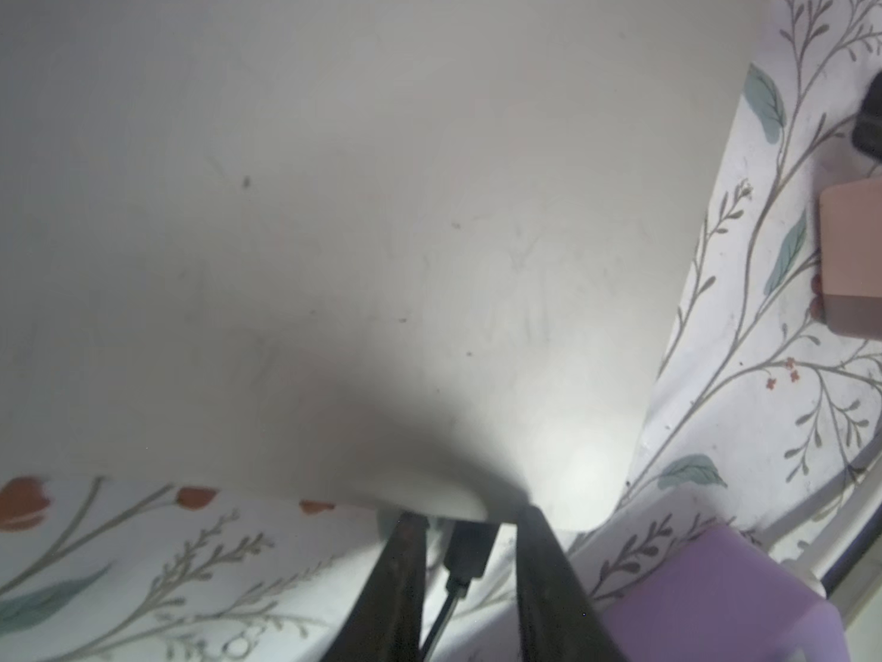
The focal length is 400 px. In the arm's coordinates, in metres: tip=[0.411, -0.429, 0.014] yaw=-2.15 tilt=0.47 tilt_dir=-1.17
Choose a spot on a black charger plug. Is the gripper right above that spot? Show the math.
Black charger plug: pixel (470, 550)
Where the gripper would land: (482, 527)
Gap right in the image ~ -0.004 m
Gap up in the image ~ -0.004 m
Image right, in the arm's axes = (cos(yaw), sin(yaw)) = (cos(-2.15), sin(-2.15)) = (-0.547, -0.837)
Image up, in the arm's axes = (-sin(yaw), cos(yaw)) = (0.837, -0.547)
Move = gap right * image right + gap up * image up = -0.004 * (-0.547, -0.837) + (-0.004) * (0.837, -0.547) = (-0.001, 0.006) m
Goal = tip + move = (0.411, -0.429) + (-0.001, 0.006) = (0.410, -0.423) m
Length of the move = sqrt((-0.001)**2 + 0.006**2) = 0.006 m
Lined up (within 0.02 m)? 0.006 < 0.02, so yes
